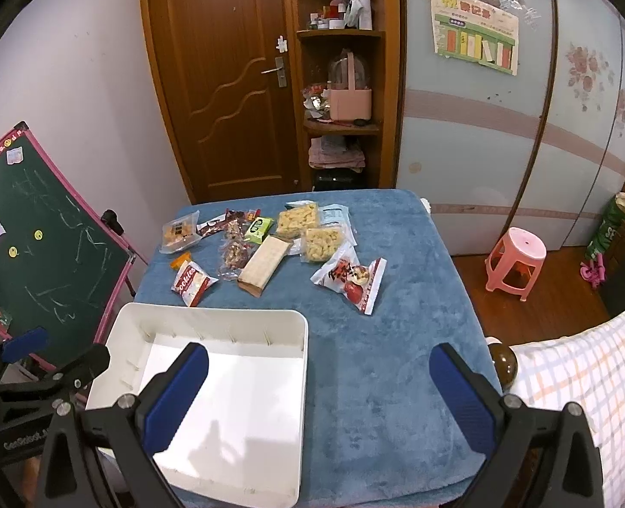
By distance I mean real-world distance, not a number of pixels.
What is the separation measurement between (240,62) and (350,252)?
1.417m

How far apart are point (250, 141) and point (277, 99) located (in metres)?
0.338

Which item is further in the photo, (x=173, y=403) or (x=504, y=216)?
(x=504, y=216)

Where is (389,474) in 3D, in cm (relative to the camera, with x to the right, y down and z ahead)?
(9.6, 27.7, 23.4)

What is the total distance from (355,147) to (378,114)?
17.04 inches

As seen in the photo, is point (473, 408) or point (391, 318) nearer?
point (473, 408)

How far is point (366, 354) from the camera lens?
1.197ft

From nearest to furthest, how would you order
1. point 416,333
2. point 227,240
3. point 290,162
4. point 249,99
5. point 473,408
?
point 473,408 < point 416,333 < point 227,240 < point 249,99 < point 290,162

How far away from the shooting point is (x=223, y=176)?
1.735 m

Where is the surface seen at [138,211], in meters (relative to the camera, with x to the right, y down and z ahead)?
(-0.972, -0.246, 1.217)

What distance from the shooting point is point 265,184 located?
1.802m

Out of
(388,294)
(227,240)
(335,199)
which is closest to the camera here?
(388,294)

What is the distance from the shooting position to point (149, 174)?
129.8 cm

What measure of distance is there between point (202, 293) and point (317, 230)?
24.6cm

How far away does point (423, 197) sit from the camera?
1.127 metres

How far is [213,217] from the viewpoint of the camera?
643 mm

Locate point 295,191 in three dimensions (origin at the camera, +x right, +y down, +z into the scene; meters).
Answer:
(-0.125, -0.446, 1.843)

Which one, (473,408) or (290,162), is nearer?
(473,408)

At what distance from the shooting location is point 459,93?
75.7cm

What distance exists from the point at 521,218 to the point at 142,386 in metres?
1.777

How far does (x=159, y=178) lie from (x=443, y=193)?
161.6 cm

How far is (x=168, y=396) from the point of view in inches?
2.81

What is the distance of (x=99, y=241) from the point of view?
0.654 m
